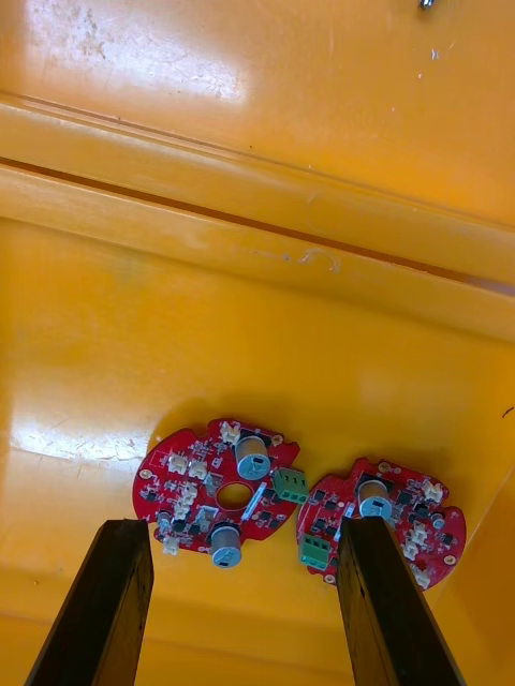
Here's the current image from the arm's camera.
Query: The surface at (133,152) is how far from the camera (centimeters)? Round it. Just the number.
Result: 12
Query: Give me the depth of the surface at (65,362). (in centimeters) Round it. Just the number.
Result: 21
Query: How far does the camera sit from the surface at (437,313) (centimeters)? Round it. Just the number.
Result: 13
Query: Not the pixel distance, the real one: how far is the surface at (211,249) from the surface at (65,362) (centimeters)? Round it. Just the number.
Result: 12
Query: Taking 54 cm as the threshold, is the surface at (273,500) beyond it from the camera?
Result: no
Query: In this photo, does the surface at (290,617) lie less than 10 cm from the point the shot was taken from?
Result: no
